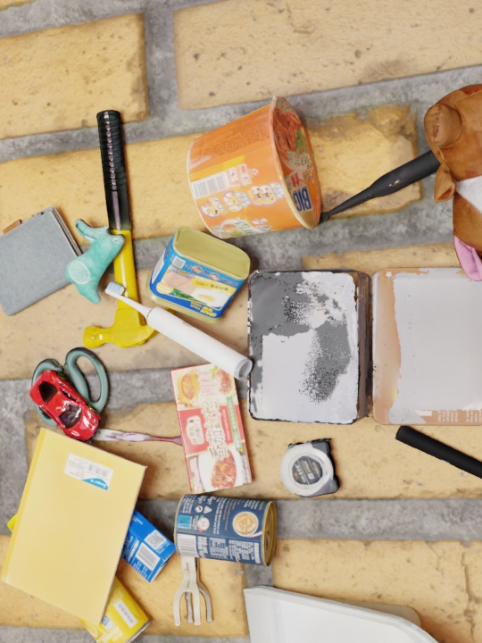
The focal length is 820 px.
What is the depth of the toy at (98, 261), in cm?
102.0
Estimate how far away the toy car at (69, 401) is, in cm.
103.9
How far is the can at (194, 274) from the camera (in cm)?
96.3
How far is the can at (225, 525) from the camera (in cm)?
98.0
